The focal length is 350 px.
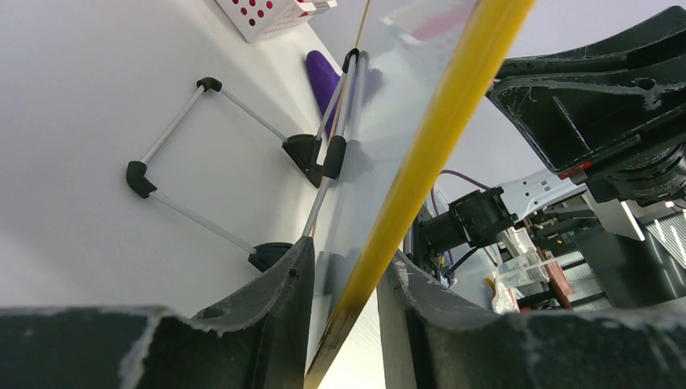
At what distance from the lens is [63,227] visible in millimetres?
180

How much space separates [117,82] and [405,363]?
0.279m

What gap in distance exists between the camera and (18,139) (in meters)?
0.182

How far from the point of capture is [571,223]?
1.408 m

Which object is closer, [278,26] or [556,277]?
[278,26]

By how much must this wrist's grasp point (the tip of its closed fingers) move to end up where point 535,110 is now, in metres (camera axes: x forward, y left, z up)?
(0.055, -0.112, 0.068)

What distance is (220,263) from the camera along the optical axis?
0.819ft

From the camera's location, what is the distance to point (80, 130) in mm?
211

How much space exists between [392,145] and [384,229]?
0.020 m

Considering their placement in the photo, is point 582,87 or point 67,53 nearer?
point 582,87

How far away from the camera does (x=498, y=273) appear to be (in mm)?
1012

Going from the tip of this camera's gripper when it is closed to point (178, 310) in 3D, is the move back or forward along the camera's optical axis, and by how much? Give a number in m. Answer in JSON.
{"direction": "forward", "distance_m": 0.059}

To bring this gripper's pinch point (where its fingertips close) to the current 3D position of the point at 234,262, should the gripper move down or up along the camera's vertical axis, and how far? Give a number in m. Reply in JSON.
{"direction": "down", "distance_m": 0.032}

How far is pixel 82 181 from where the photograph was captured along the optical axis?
0.198m

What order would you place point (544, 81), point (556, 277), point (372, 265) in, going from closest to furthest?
1. point (372, 265)
2. point (544, 81)
3. point (556, 277)

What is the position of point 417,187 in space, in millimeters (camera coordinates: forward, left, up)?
(67, -13, 1)

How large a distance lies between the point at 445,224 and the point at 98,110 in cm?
49.8

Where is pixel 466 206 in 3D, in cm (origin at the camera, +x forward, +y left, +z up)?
(56.3, -18.9, -1.7)

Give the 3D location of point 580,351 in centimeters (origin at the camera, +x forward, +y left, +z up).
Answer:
(3.1, -2.1, -1.4)

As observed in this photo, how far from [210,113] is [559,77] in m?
0.273

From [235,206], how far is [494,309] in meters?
0.687

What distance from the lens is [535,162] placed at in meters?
0.841

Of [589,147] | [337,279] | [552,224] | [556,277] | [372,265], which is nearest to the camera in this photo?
[372,265]

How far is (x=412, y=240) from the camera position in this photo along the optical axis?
573mm

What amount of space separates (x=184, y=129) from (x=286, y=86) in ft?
0.708

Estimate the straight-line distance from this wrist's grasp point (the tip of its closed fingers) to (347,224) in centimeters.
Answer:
3.5

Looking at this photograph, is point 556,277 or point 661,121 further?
point 556,277
